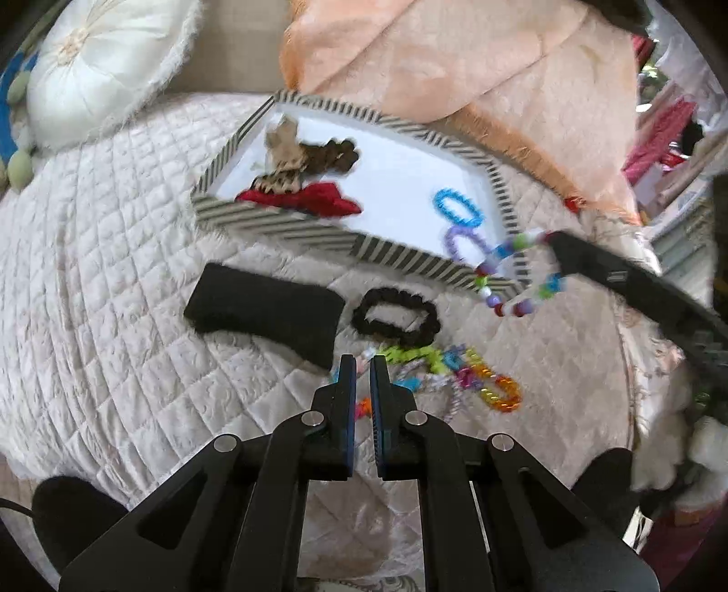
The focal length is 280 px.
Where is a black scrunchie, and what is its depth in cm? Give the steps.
Position in the image: (423, 336)
Opposite edges: (359, 305), (440, 330)
Apparent size = √((440 − 359)² + (330 − 305)²) = 85 px
Actual size ≈ 7.0 cm
Distance from the camera = focal length × actual size / apparent size = 280 × 7.0 / 85 = 23.1 cm
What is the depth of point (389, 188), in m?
0.299
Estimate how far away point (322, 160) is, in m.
0.265
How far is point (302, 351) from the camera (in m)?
0.176
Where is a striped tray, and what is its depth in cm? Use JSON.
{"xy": [408, 161], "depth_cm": 33.7}
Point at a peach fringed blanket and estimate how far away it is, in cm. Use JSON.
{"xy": [544, 91], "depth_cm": 30.3}
